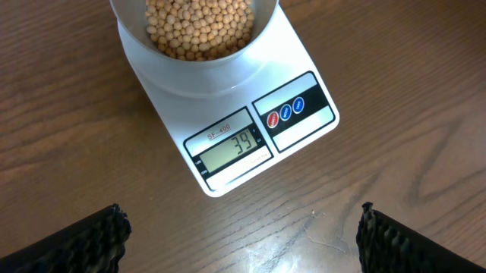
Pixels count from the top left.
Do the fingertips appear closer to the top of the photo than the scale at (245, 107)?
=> no
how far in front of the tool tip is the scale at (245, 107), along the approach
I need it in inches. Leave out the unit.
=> 5.9
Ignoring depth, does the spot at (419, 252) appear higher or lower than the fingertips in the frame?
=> lower
